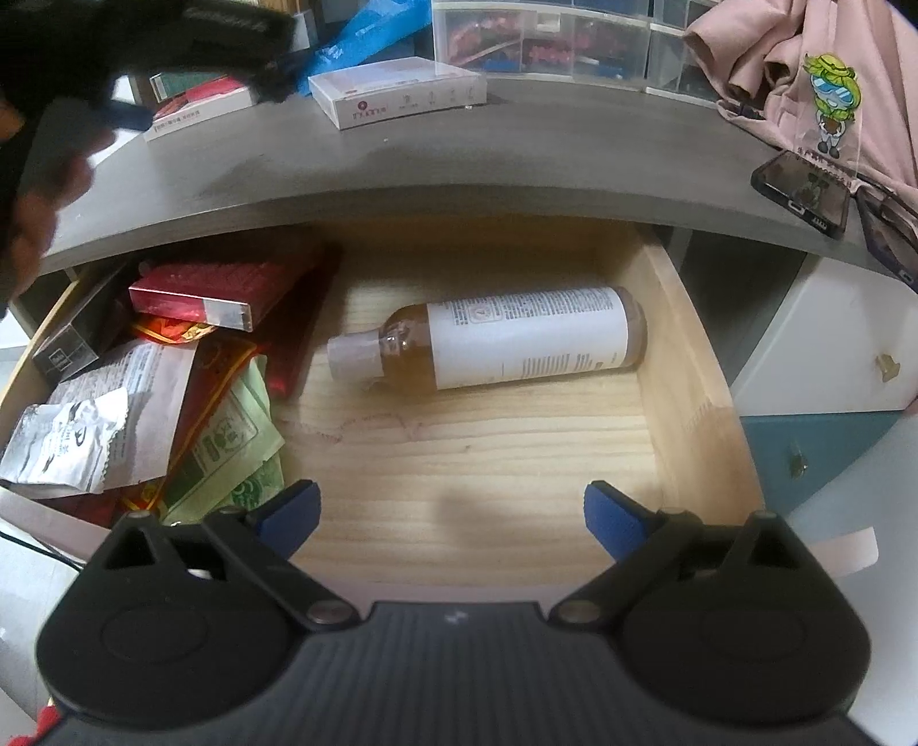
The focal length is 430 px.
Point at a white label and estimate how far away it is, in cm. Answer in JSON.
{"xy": [556, 333], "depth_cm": 21.7}
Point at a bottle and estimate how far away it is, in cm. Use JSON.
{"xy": [428, 348], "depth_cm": 21.5}
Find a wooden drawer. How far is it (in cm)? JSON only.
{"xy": [457, 488], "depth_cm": 21.2}
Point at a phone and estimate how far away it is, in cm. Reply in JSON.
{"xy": [789, 179], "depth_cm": 21.1}
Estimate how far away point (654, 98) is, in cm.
35.2
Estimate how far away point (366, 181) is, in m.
0.202
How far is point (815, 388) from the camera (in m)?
0.329
